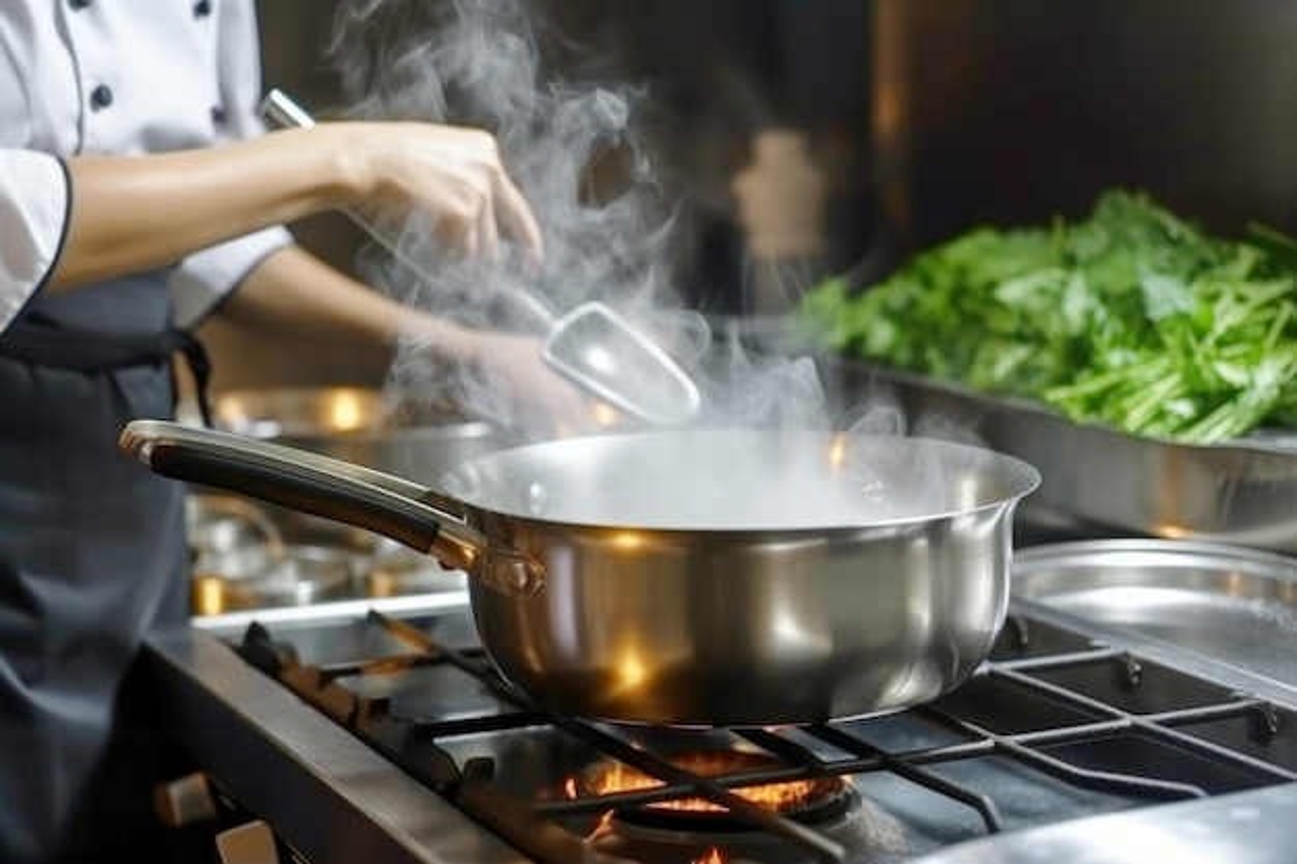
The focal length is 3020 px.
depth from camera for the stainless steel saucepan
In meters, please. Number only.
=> 1.15
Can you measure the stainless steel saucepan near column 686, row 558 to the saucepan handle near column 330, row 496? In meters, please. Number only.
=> 0.15
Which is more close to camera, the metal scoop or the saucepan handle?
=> saucepan handle
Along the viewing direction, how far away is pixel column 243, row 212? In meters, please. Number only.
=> 1.38
